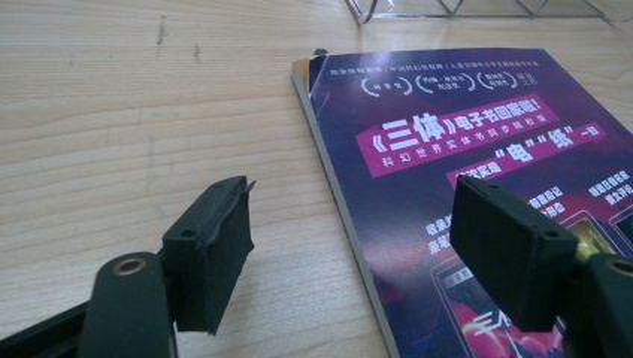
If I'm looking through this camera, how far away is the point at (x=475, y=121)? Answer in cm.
17.4 centimetres.
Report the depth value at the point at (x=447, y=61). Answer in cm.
19.8 centimetres.
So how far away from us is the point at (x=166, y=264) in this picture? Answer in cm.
6.3 centimetres.
